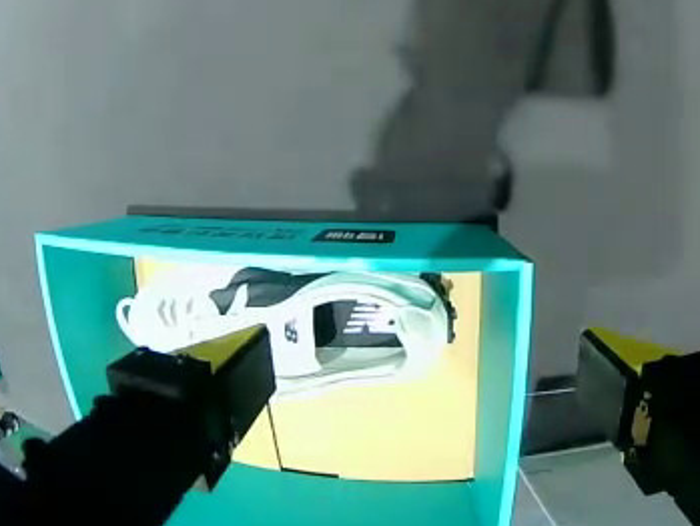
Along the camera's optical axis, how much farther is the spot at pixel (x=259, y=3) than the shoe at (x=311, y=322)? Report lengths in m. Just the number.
0.053
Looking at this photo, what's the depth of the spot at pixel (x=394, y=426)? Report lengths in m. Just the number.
0.415
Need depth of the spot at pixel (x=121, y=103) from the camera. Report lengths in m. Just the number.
0.392
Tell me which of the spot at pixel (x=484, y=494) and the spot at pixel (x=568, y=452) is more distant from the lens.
spot at pixel (x=568, y=452)
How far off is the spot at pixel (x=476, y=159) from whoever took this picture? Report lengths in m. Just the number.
0.347
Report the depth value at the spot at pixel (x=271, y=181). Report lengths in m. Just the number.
0.381
